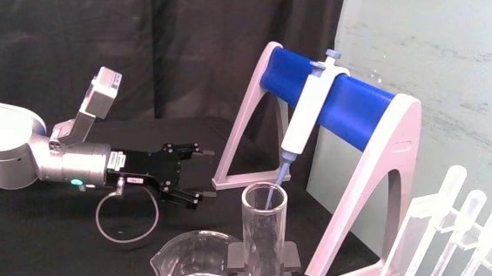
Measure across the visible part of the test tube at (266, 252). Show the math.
Real size ≈ 1.5 cm
Endpoints: (244, 252), (282, 252)
Size in the image = 282 - 244 = 38 px
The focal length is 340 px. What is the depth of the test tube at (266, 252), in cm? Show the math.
Depth = focal length * real size / size in the image = 340 * 1.5 / 38 = 13.4 cm
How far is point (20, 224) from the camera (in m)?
0.500
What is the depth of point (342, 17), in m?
0.907
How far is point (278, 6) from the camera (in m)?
0.867
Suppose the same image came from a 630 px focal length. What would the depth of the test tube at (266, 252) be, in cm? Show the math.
Depth = focal length * real size / size in the image = 630 * 1.5 / 38 = 24.9 cm
